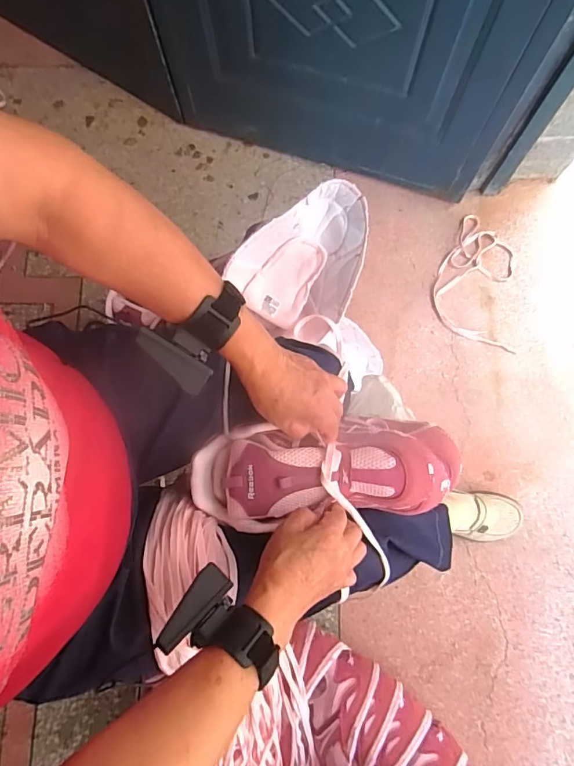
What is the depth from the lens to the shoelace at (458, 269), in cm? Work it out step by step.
Edges: (472, 214), (473, 341)
Actual span parallel to the image plane ~ 26.2 cm
Span in pixels = sqrt((473 - 472)**2 + (341 - 214)**2) = 127 px
Focal length ~ 470 px
Depth = focal length * actual span / span in pixels = 470 * 26.2 / 127 = 97.0 cm
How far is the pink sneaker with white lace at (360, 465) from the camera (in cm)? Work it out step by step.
Edges: (190, 487), (460, 455)
Actual span parallel to the image plane ~ 29.8 cm
Span in pixels = sqrt((460 - 190)**2 + (487 - 455)**2) = 272 px
Depth = focal length * actual span / span in pixels = 470 * 29.8 / 272 = 51.5 cm
